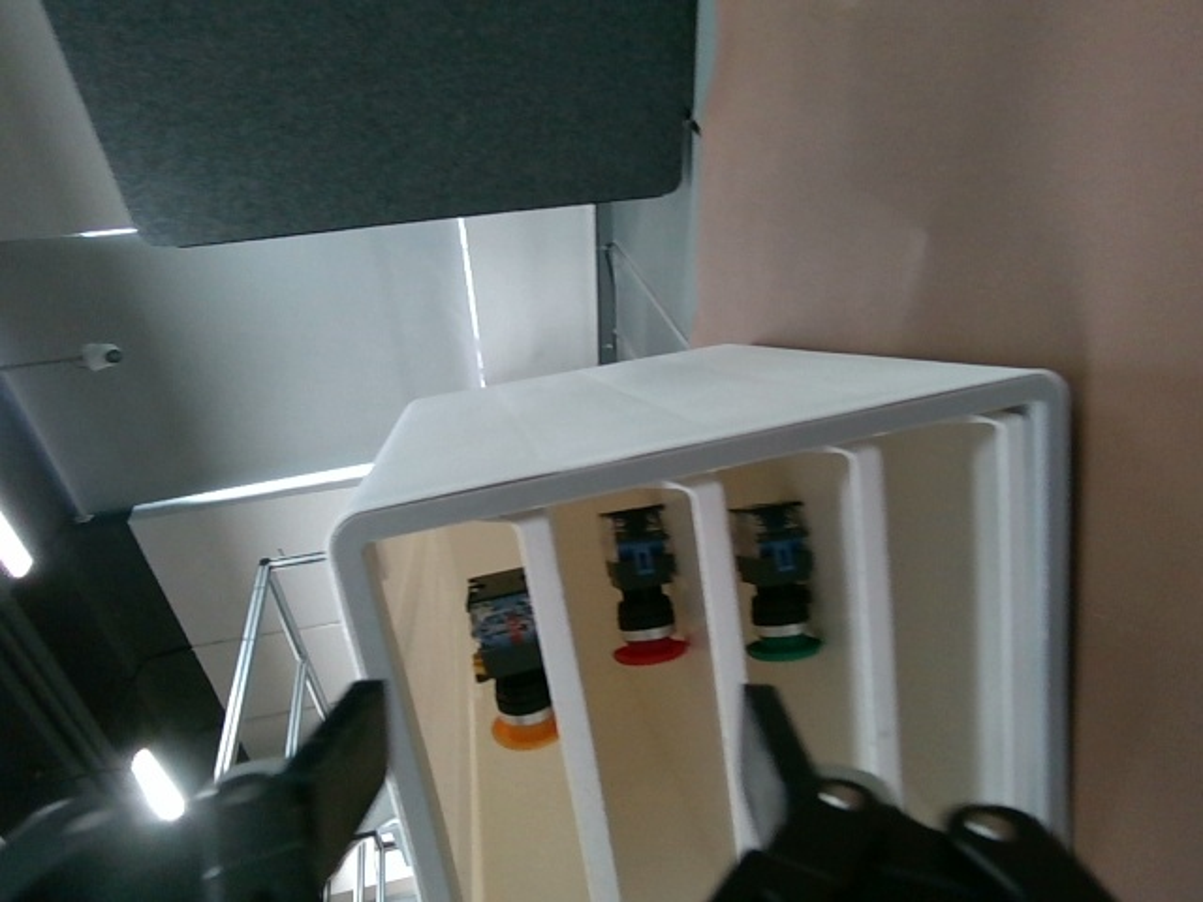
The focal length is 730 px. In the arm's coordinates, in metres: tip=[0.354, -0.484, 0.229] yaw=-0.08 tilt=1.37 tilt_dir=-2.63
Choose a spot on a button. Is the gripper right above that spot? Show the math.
Button: pixel (515, 679)
Where the gripper would land: right of the picture
Offset right in the picture: about -0.112 m
Offset up in the picture: about -0.132 m
Picture right, in the arm's axes = (cos(yaw), sin(yaw)) = (cos(-0.08), sin(-0.08)) = (0.997, -0.080)
Picture up, in the arm's axes = (-sin(yaw), cos(yaw)) = (0.080, 0.997)
Move = offset right * picture right + offset up * picture up = -0.112 * (0.997, -0.080) + (-0.132) * (0.080, 0.997) = (-0.122, -0.123) m
New position = tip + move = (0.354, -0.484) + (-0.122, -0.123) = (0.232, -0.607) m
Distance to move = sqrt((-0.122)^2 + (-0.123)^2) = 0.173 m
Lined up (within 0.02 m)? 0.173 >= 0.02, so no
